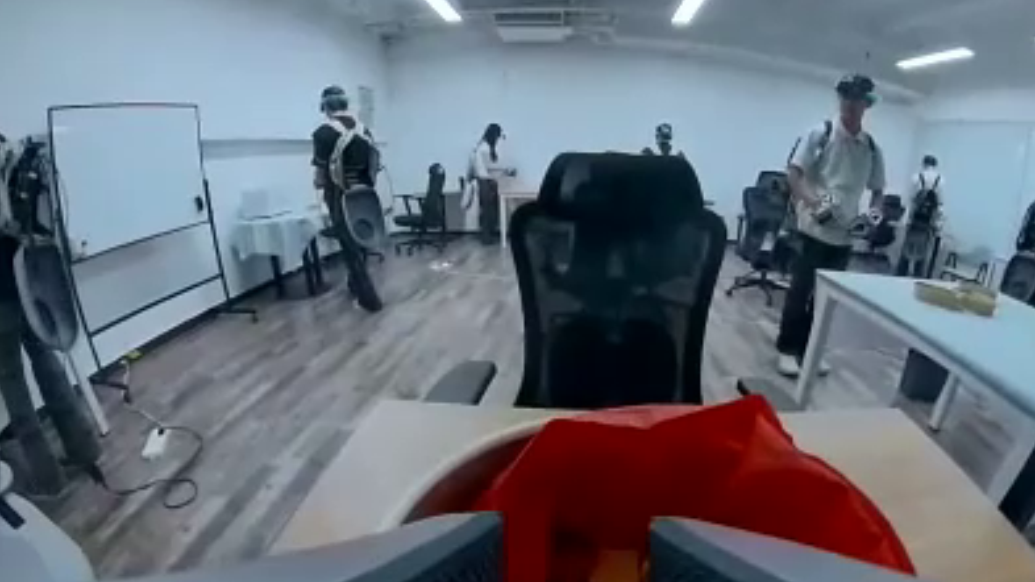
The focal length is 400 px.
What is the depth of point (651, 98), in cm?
471.0
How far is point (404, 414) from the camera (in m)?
0.508
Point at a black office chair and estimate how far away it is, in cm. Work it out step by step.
Pixel: (614, 288)
Endpoints: (517, 280), (715, 280)
Size in pixels = 715 - 517 = 198 px
Real size ≈ 46.2 cm
Depth = focal length * real size / size in pixels = 400 * 46.2 / 198 = 93.3 cm
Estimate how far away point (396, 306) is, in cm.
308.6
